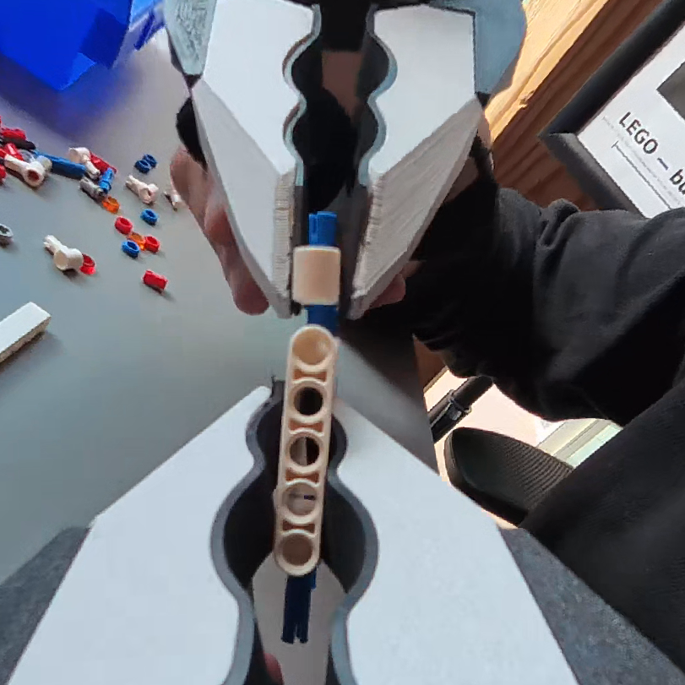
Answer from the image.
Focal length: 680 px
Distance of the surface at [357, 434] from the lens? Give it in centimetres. 11.7 cm
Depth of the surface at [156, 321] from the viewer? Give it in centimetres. 28.3 cm
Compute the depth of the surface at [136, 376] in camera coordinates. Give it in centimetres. 24.9 cm
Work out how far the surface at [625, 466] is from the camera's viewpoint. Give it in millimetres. 366 mm
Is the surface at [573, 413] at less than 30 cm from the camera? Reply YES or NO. NO
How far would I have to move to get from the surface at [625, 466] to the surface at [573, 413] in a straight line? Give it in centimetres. 7.5 cm
